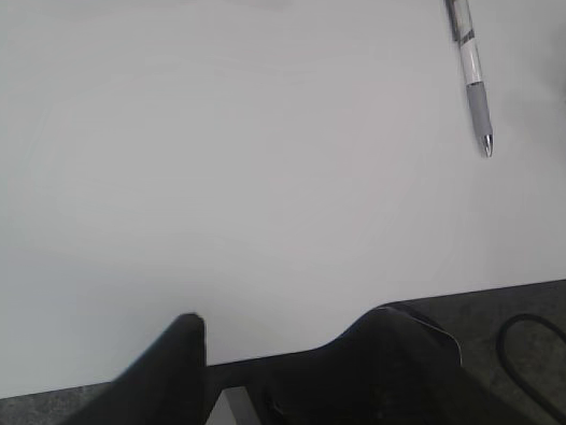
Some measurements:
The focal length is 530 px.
<question>Which one is more in the foreground, the surface at column 242, row 299 or the surface at column 512, row 327?</question>
<answer>Looks like the surface at column 242, row 299.</answer>
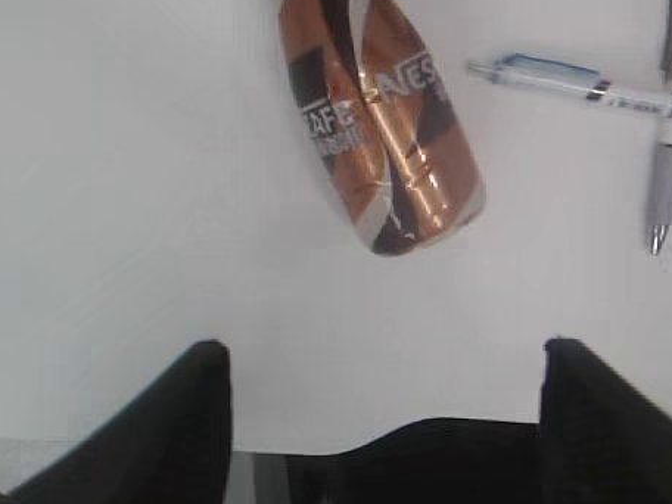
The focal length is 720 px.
<question>Which one is more in the foreground, the surface at column 126, row 426 or the coffee at pixel column 373, row 123?</question>
<answer>Looks like the surface at column 126, row 426.</answer>
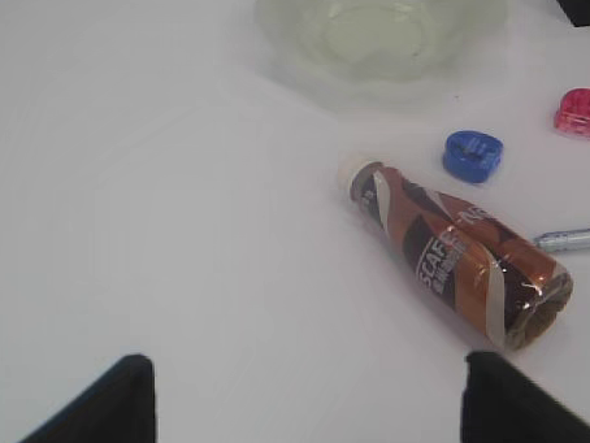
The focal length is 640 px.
<question>Which one is more in the foreground, the surface at column 66, row 164 or the coffee bottle at pixel column 458, row 250?</question>
<answer>Looks like the coffee bottle at pixel column 458, row 250.</answer>
